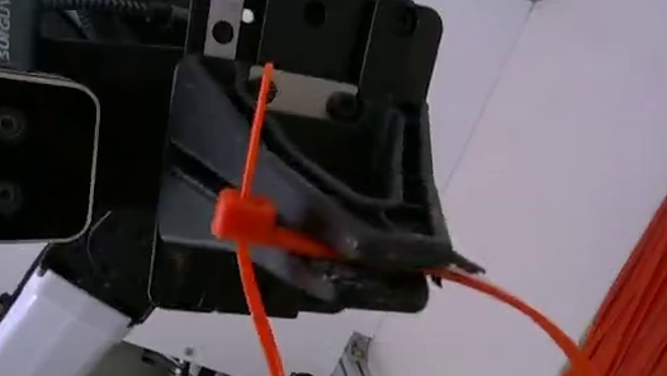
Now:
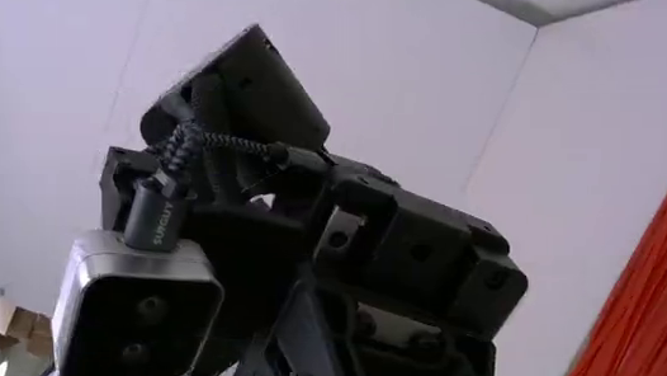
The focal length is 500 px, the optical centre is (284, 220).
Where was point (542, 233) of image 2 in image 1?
[537, 218]
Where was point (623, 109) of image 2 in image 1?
[626, 88]
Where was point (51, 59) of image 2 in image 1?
hidden
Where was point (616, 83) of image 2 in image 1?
[619, 60]
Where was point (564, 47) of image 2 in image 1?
[561, 23]
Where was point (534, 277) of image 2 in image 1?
[528, 265]
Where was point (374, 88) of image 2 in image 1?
hidden
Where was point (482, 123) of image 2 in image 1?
[473, 103]
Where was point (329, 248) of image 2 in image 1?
moved
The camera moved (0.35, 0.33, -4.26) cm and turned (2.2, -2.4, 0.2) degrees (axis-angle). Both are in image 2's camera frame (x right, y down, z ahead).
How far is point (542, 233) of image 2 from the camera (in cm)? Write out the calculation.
Same point in image 1: (537, 218)
Lens distortion: small
With the camera's turn undone = (537, 218) rotated by (-2.2, 2.4, -0.2) degrees = (564, 236)
Shift in x = 564 − 542 = 22 px
Pixels from centre = 564 − 284 = 280 px
Depth = (focal length × move right − pixels from centre × move ahead) ÷ shift = (500 × 0.35 − 280 × (-4.26)) ÷ 22 = (175 − (-1192.8)) ÷ 22 = 1367.8 ÷ 22 = 62.2 cm
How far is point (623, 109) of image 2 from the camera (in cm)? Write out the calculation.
Same point in image 1: (626, 88)
Lens distortion: small
With the camera's turn undone = (626, 88) rotated by (-2.2, 2.4, -0.2) degrees = (654, 103)
Shift in x = 654 − 623 = 31 px
Pixels from centre = 654 − 284 = 370 px
Depth = (focal length × move right − pixels from centre × move ahead) ÷ shift = (500 × 0.35 − 370 × (-4.26)) ÷ 31 = (175 − (-1576.2)) ÷ 31 = 1751.2 ÷ 31 = 56.5 cm
